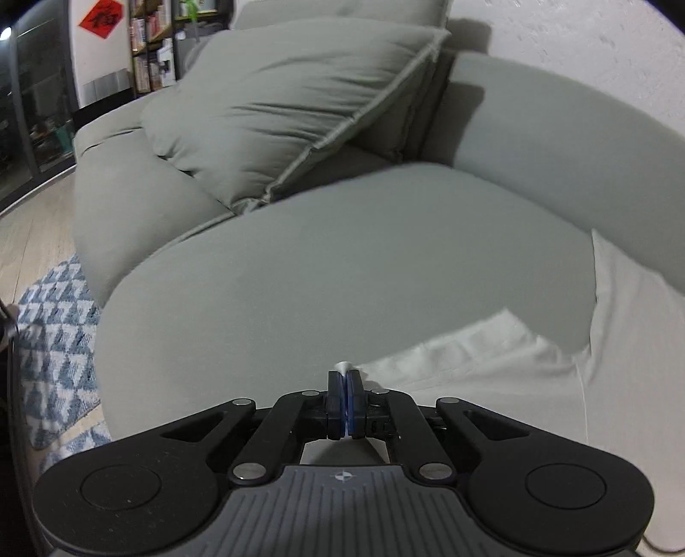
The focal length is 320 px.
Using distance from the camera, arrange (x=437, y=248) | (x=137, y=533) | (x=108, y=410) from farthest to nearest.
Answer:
(x=437, y=248) → (x=108, y=410) → (x=137, y=533)

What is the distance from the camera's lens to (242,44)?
51.1 centimetres

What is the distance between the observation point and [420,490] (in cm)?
5.3

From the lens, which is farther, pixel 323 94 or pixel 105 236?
pixel 323 94

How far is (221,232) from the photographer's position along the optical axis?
31.8cm

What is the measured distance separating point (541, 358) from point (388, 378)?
10.8cm

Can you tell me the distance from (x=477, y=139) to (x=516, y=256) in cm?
31.3

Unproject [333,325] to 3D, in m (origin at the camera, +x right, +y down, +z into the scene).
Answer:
(-0.010, 0.016, 0.230)

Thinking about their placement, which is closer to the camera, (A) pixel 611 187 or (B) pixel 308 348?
(B) pixel 308 348

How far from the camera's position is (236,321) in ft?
0.747

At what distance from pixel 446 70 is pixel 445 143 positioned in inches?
6.59

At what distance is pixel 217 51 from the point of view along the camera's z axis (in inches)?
22.12

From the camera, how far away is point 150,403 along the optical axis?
0.171 meters

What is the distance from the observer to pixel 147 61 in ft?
3.810

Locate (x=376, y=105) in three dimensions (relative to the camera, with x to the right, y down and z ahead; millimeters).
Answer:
(45, -299, 416)

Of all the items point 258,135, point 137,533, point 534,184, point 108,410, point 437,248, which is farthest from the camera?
point 534,184

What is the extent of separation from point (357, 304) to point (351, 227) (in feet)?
0.379

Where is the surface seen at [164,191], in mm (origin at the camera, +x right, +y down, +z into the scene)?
(-257, -158, 381)

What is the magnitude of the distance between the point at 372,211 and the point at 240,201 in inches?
6.49

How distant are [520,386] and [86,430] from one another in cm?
101.2

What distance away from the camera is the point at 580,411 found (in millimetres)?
162

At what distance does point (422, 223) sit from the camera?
1.125ft

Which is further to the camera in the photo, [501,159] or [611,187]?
[501,159]
